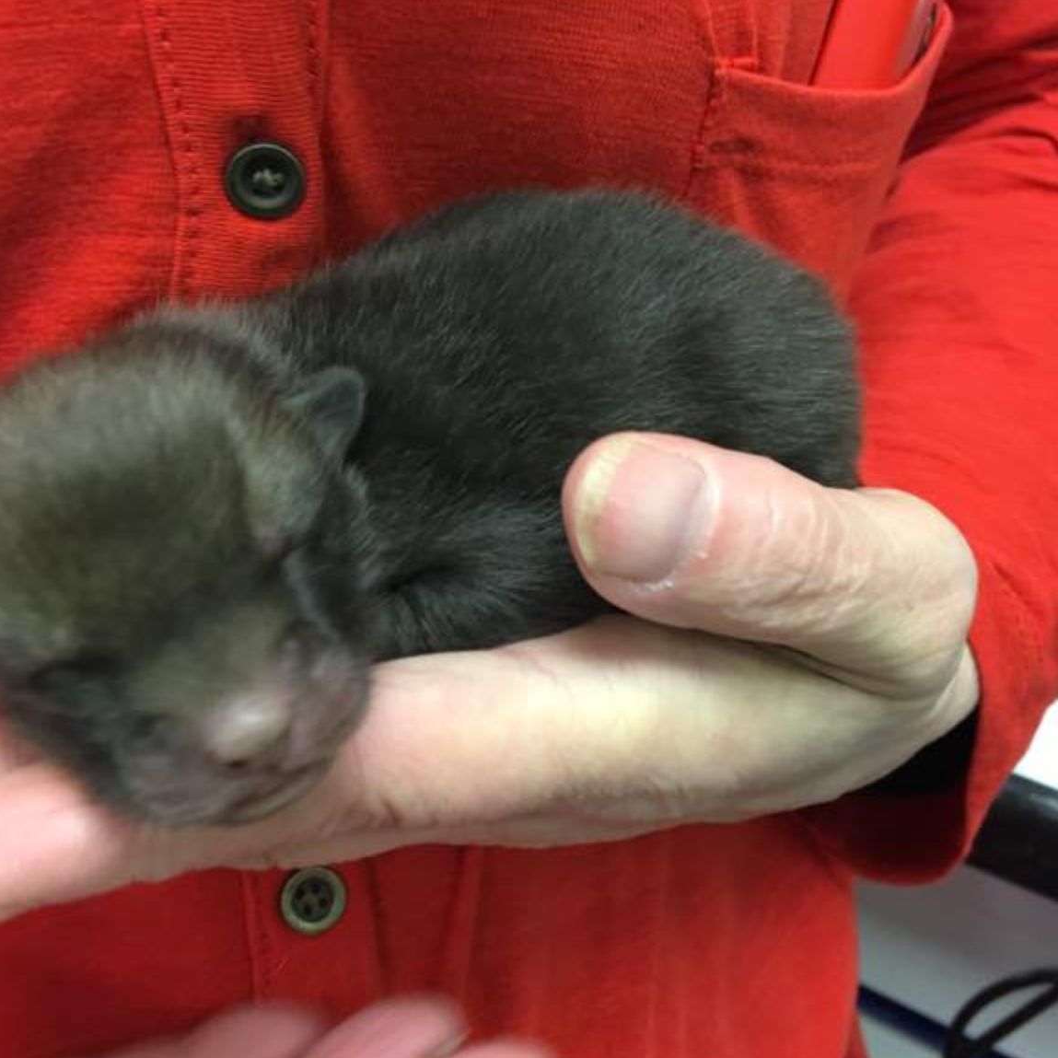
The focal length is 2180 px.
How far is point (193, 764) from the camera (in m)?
0.282
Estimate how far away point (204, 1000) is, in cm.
32.9
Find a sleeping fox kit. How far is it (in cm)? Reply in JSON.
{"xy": [346, 482], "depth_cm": 31.7}
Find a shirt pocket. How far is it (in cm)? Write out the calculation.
Position in the image: (807, 157)
Opposite edges: (691, 204), (926, 98)
Size in pixels = sqrt((926 - 691)^2 + (204 - 98)^2) = 258 px
Actual size ≈ 4.2 cm
Distance = focal length * actual size / size in pixels = 2180 * 4.2 / 258 = 35.5 cm
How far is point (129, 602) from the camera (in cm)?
28.6
